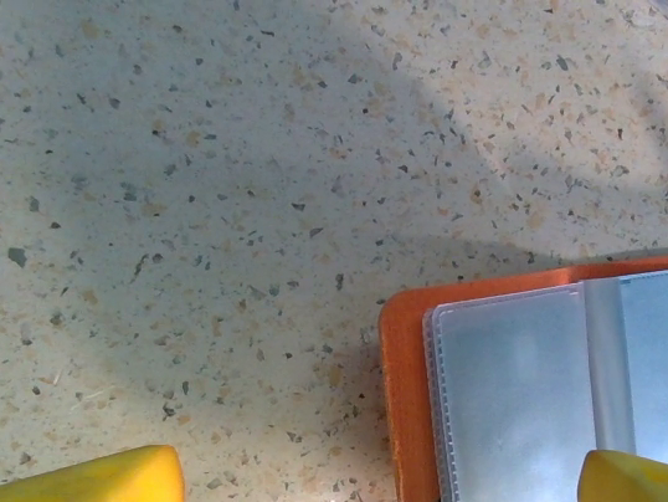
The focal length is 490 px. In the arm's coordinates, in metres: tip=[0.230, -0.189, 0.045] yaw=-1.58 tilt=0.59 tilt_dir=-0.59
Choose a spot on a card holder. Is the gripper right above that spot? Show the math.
Card holder: at (571, 411)
Spot straight below the gripper: (333, 429)
Offset right in the picture ≈ 0.059 m
Offset up in the picture ≈ 0.005 m
Picture right, in the arm's axes = (cos(yaw), sin(yaw)) = (cos(-1.58), sin(-1.58)) = (-0.009, -1.000)
Picture up, in the arm's axes = (-sin(yaw), cos(yaw)) = (1.000, -0.009)
Move = offset right × picture right + offset up × picture up = 0.059 × (-0.009, -1.000) + 0.005 × (1.000, -0.009) = (0.004, -0.059) m
Goal = tip + move = (0.230, -0.189) + (0.004, -0.059) = (0.234, -0.248) m
Length of the move = √(0.004² + (-0.059)²) = 0.059 m
Lined up (within 0.02 m)? 0.059 ≥ 0.02, so no
